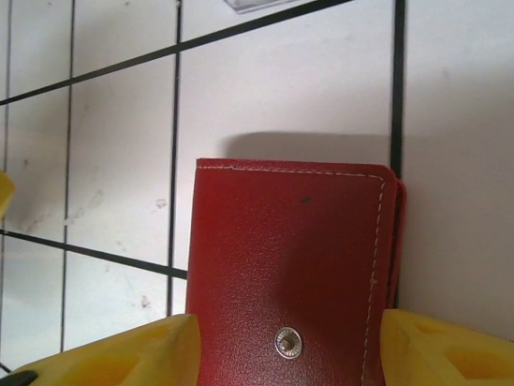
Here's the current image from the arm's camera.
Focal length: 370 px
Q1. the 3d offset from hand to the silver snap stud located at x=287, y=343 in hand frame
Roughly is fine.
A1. Head 0 cm to the left, 1 cm down and 0 cm forward.

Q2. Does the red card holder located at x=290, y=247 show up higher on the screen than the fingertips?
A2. Yes.

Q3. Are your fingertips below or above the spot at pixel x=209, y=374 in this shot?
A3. In the shot, the fingertips are above the spot at pixel x=209, y=374.

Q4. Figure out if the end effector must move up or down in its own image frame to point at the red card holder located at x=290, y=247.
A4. Up, in the image.

